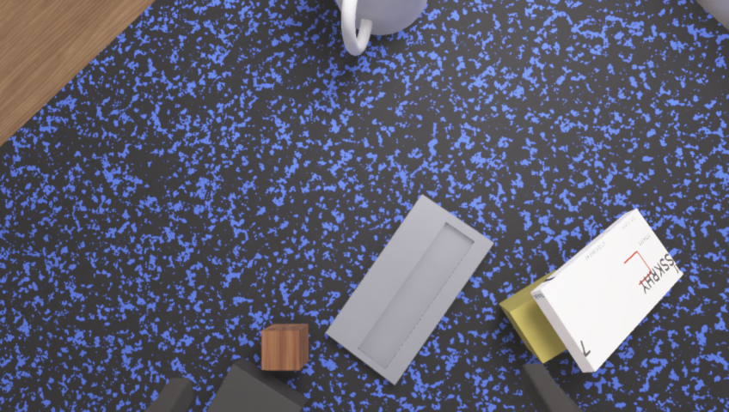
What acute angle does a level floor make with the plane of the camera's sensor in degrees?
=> 8°
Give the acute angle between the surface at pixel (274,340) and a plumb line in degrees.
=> 90°
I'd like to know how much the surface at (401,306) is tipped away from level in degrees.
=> 0°
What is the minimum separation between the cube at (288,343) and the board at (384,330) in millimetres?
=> 17 millimeters
